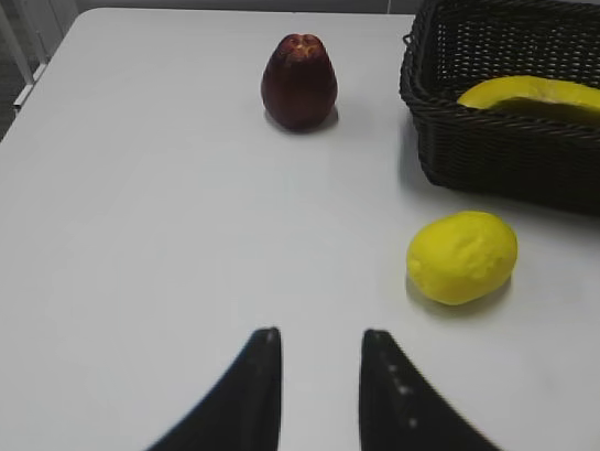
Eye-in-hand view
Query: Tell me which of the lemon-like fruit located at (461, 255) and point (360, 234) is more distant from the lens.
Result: point (360, 234)
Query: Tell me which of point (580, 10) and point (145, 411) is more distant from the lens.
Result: point (580, 10)
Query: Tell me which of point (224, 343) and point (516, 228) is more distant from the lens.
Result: point (516, 228)
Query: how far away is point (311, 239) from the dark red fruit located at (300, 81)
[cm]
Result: 14.3
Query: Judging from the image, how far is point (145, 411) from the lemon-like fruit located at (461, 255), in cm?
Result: 21.9
